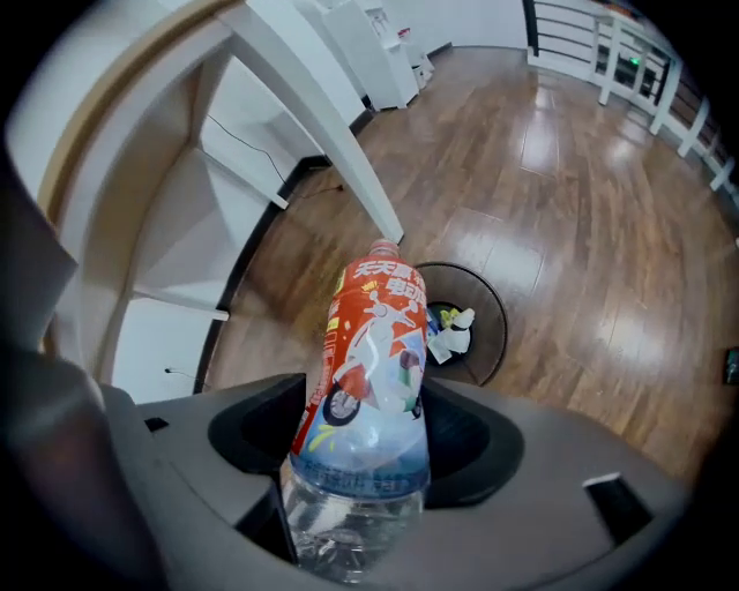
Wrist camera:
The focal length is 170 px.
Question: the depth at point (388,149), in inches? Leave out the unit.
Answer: 31.1

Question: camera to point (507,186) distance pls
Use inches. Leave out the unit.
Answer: 19.2

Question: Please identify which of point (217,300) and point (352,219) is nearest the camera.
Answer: point (352,219)

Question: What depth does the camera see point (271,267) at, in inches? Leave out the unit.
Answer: 38.0

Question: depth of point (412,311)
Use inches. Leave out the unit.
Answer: 3.3

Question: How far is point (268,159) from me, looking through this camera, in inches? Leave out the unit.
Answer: 34.1

